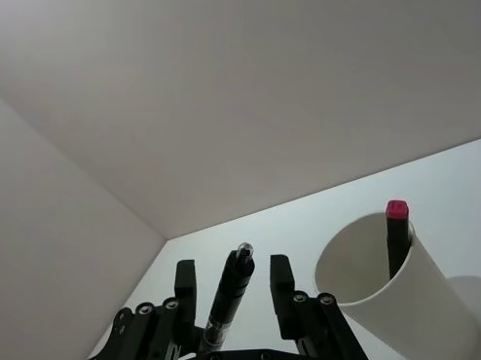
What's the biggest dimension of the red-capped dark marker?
Roughly 4.8 cm

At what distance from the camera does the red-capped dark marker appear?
Roughly 25.2 cm

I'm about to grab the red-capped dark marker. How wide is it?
Roughly 1.5 cm

